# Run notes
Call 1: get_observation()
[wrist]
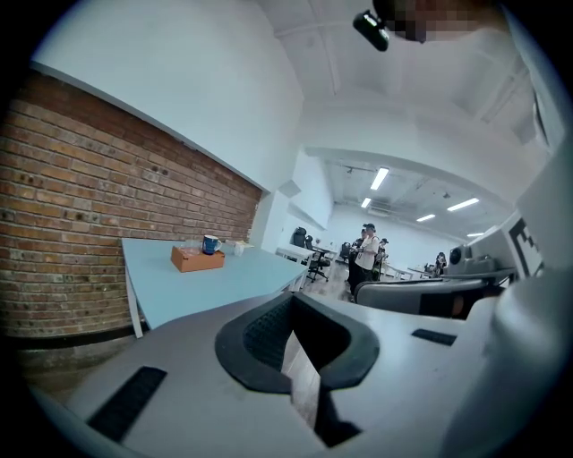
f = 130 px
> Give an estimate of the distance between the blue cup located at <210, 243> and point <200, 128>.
71.2 cm
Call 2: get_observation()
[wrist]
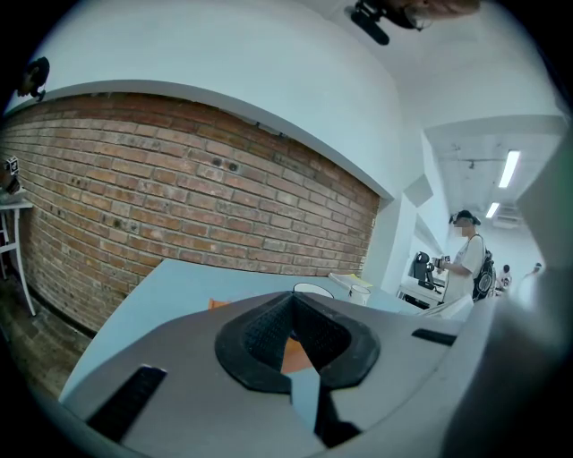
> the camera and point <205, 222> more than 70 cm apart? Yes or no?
No
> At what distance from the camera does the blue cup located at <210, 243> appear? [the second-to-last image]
61.3 cm
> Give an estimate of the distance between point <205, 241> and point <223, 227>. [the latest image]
9.6 cm
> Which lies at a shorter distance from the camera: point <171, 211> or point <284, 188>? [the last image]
Point <171, 211>
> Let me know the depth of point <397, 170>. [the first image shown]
251.2 cm
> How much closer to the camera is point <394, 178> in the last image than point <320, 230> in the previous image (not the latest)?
436.4 cm
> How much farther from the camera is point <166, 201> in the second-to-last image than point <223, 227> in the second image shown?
16.1 cm
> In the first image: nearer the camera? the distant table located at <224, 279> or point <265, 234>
The distant table located at <224, 279>
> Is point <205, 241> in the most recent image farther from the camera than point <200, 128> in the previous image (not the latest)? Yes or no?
No
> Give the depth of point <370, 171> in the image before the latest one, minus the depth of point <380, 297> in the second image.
237.0 cm
